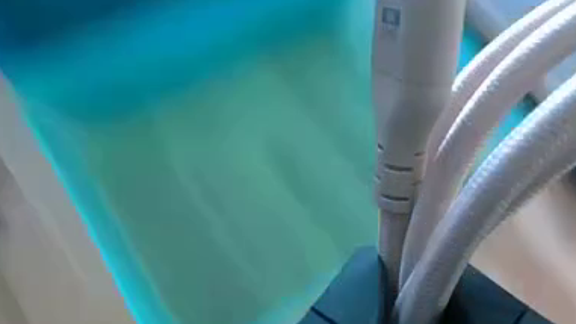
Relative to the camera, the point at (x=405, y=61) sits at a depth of 3 in.
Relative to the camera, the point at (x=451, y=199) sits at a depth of 3 in.
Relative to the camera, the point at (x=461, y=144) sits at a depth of 3 in.
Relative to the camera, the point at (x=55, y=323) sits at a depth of 12 in.
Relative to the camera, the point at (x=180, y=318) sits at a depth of 12 in.
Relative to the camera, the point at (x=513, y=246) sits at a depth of 14 in.
